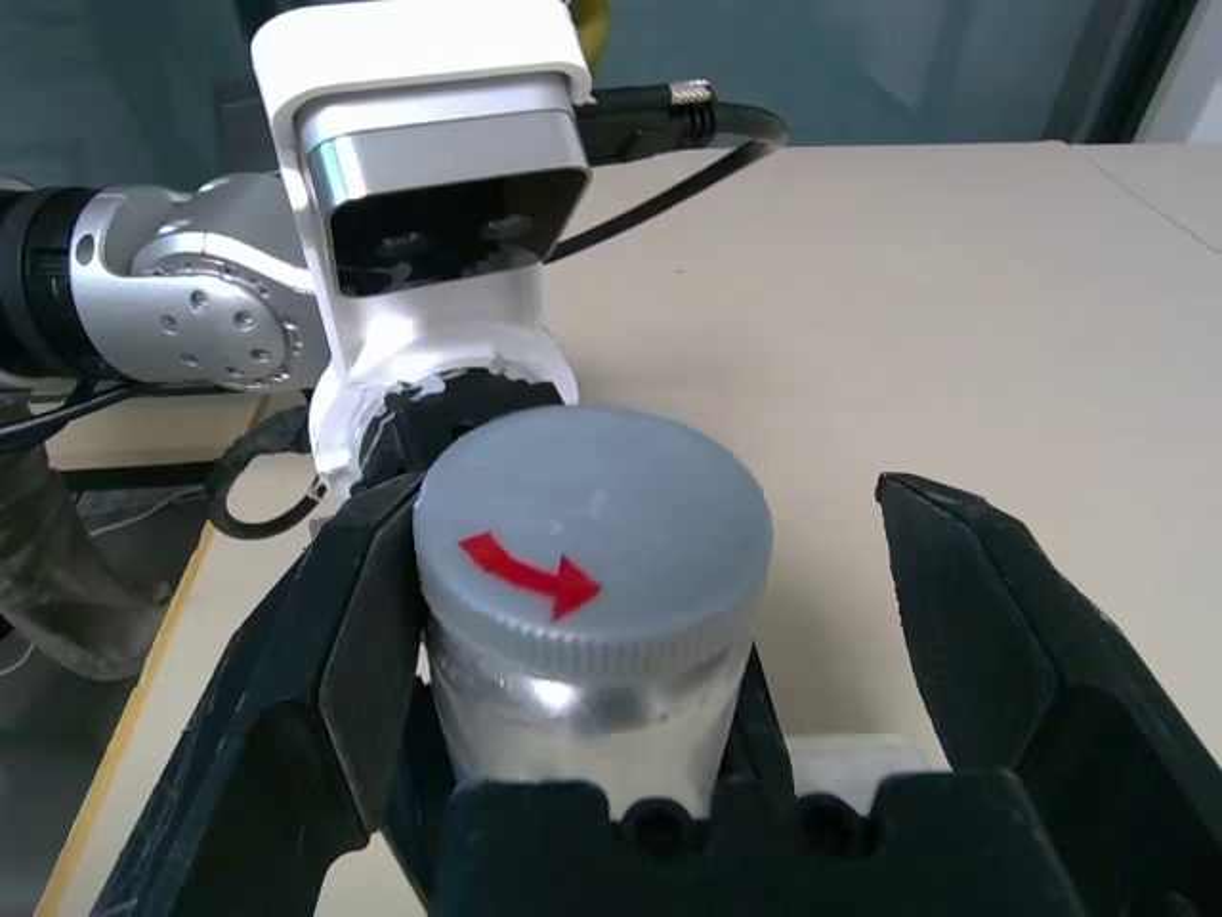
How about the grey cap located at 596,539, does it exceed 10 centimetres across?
no

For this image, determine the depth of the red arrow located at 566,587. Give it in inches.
about 3.7 inches

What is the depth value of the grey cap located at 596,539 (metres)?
about 0.100 metres

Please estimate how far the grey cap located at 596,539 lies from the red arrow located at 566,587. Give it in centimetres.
about 0.9 centimetres

